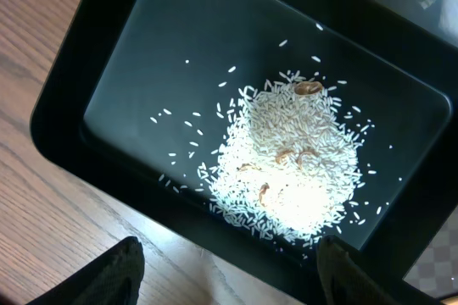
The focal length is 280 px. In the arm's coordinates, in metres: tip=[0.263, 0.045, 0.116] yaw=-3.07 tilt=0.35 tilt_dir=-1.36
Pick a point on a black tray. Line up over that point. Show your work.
Black tray: pixel (102, 140)
Where the gripper would land: (234, 178)
Error right in the image ≈ -0.108 m
Error up in the image ≈ 0.029 m
Image right, in the arm's axes = (cos(yaw), sin(yaw)) = (cos(-3.07), sin(-3.07)) = (-0.997, -0.072)
Image up, in the arm's axes = (-sin(yaw), cos(yaw)) = (0.072, -0.997)
Move = error right · image right + error up · image up = -0.108 · (-0.997, -0.072) + 0.029 · (0.072, -0.997) = (0.110, -0.021) m
Target = tip + move = (0.263, 0.045) + (0.110, -0.021) = (0.373, 0.024) m
Length of the move = √(0.110² + (-0.021)²) = 0.112 m
Lined up already (within 0.02 m)? 0.112 ≥ 0.02, so no
